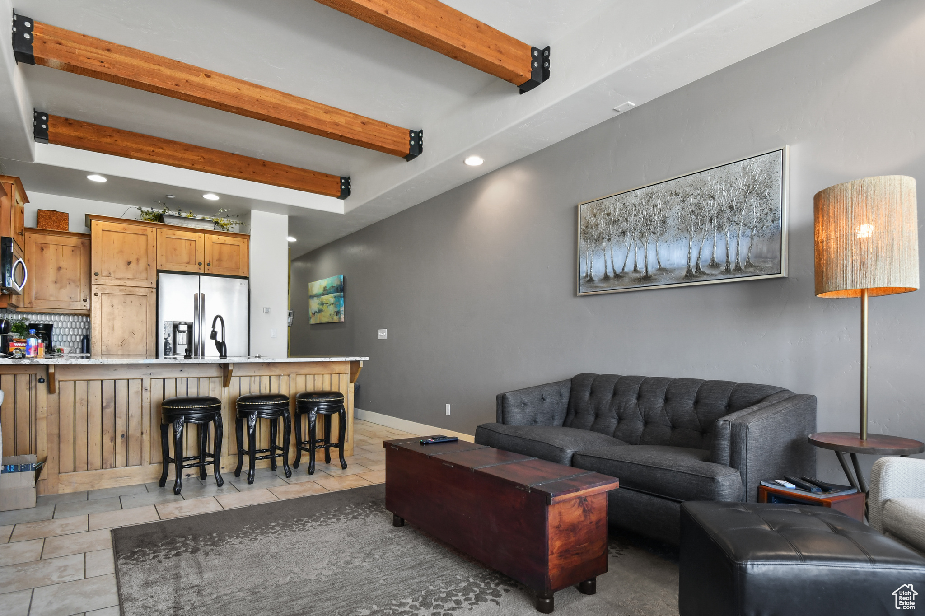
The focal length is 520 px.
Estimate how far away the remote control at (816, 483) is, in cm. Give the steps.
Edges: (803, 476), (830, 491)
Actual size across the view ≈ 13.0 cm
Size in the image = √((830 − 803)² + (491 − 476)²) = 31 px
Distance from the camera = focal length × actual size ÷ size in the image = 520 × 13.0 ÷ 31 = 218.1 cm
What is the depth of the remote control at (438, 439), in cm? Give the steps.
Edges: (418, 441), (457, 437)
Actual size across the view ≈ 22.8 cm
Size in the image = √((457 − 418)² + (441 − 437)²) = 39 px
Distance from the camera = focal length × actual size ÷ size in the image = 520 × 22.8 ÷ 39 = 304.0 cm
